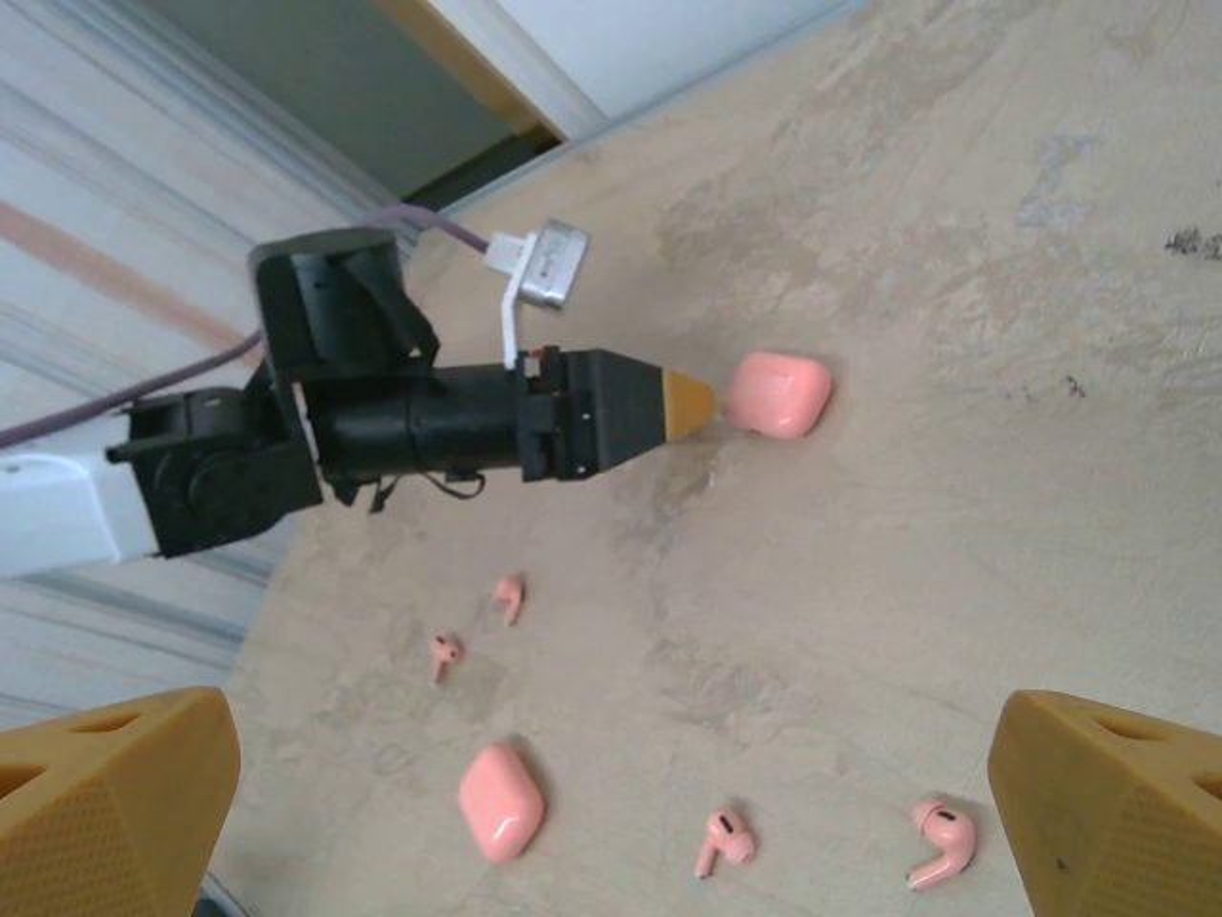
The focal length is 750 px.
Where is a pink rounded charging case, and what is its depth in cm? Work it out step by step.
Pixel: (503, 807)
Edges: (474, 761), (525, 844)
Size in the image = √((525 - 474)² + (844 - 761)²) = 97 px
True size ≈ 5.5 cm
Depth = focal length × true size / size in the image = 750 × 5.5 / 97 = 42.5 cm
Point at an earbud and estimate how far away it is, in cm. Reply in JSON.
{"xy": [948, 830], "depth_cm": 25.9}
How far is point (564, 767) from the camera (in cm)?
40.7
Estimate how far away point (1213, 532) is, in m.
0.26
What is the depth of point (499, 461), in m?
0.37
